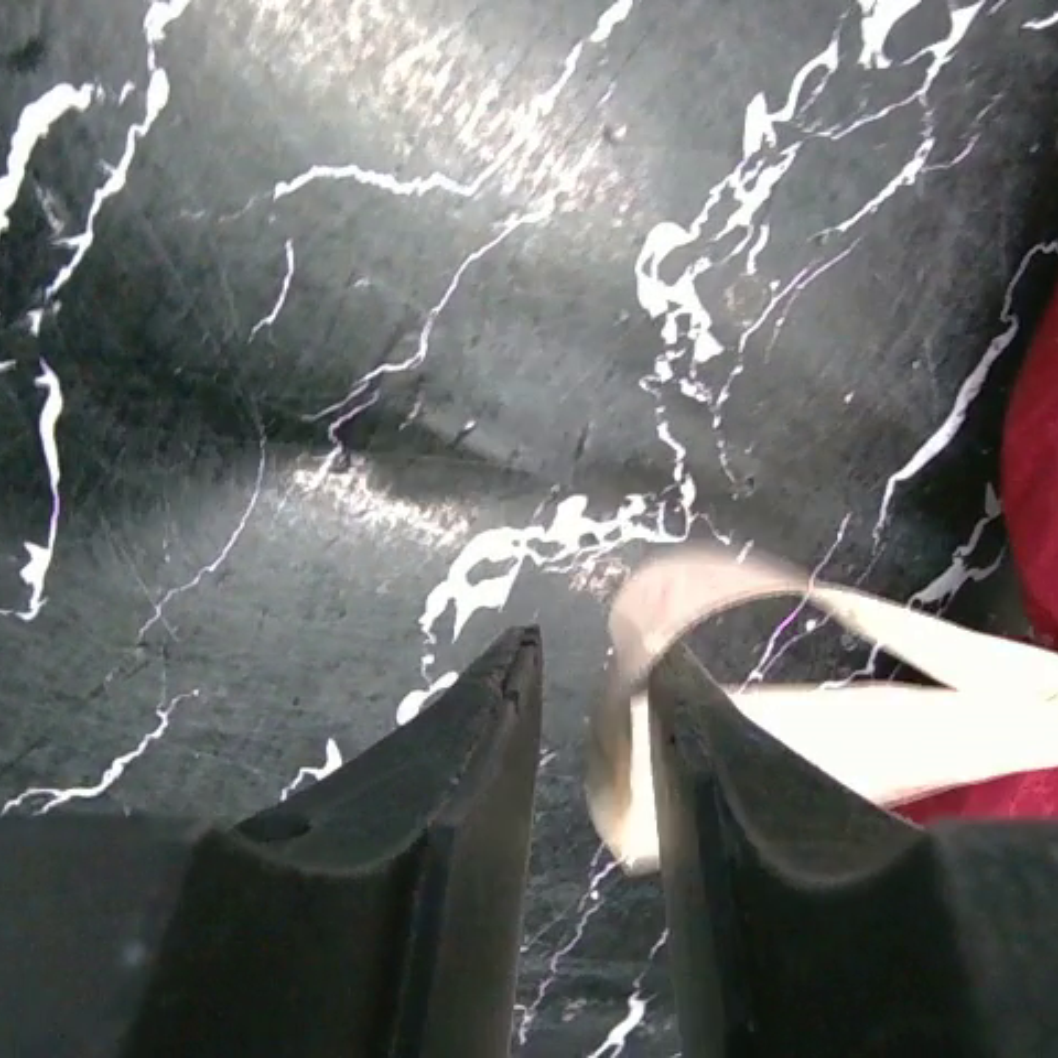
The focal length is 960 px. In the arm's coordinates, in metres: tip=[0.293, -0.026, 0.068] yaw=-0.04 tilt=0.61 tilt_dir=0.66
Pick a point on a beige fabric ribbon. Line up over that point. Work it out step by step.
Beige fabric ribbon: at (1032, 710)
Going straight down, the gripper lands at: (470, 517)
Offset right in the picture ≈ 0.113 m
Offset up in the picture ≈ -0.053 m
Picture right, in the arm's axes = (cos(yaw), sin(yaw)) = (cos(-0.04), sin(-0.04)) = (0.999, -0.040)
Picture up, in the arm's axes = (-sin(yaw), cos(yaw)) = (0.040, 0.999)
Move = offset right × picture right + offset up × picture up = 0.113 × (0.999, -0.040) + (-0.053) × (0.040, 0.999) = (0.111, -0.057) m
Goal = tip + move = (0.293, -0.026) + (0.111, -0.057) = (0.404, -0.083) m
Length of the move = √(0.111² + (-0.057)²) = 0.125 m
Lined up to begin with (within 0.02 m)? 0.125 ≥ 0.02, so no
